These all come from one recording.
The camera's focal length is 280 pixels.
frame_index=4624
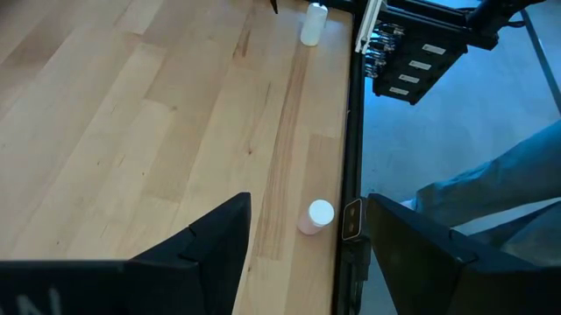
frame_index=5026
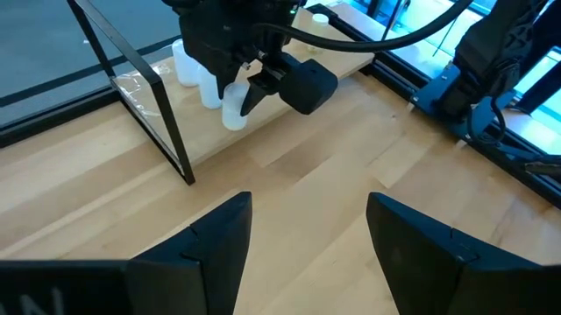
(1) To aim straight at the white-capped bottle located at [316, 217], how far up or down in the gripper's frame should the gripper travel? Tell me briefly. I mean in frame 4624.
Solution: 9.7cm down relative to the gripper axis.
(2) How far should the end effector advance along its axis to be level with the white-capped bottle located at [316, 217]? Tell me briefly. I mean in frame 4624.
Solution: Close to 15.3cm.
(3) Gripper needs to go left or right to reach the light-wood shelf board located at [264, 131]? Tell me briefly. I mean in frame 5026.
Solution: Easy: left.
